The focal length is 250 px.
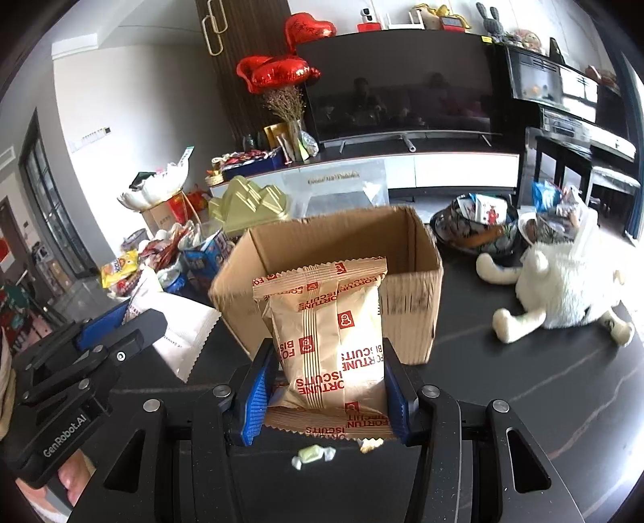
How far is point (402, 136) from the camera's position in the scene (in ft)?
4.415

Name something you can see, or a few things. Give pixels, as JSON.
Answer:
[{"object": "white plush toy", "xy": [564, 282]}]

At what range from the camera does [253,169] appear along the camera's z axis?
135.6 cm

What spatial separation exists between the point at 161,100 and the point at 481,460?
330.0 centimetres

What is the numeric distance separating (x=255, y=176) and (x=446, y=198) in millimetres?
1213

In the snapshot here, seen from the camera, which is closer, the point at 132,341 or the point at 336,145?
the point at 132,341

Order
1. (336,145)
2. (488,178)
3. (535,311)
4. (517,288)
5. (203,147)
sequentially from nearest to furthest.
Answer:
(535,311)
(517,288)
(488,178)
(336,145)
(203,147)

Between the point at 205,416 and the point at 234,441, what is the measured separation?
0.012 m

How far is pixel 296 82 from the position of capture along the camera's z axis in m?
1.032

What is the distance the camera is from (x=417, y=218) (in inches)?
10.86

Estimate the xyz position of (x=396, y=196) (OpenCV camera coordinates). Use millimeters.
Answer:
(411, -465, 1348)

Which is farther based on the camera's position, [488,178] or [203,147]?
[203,147]

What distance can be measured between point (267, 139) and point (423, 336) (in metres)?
1.654

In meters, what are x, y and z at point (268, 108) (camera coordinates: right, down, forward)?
(-0.361, -1.070, 1.276)

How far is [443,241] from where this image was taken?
1.485ft

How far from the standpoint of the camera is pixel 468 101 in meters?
1.068

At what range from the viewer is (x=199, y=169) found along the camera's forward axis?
8.626ft

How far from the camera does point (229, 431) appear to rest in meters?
0.061
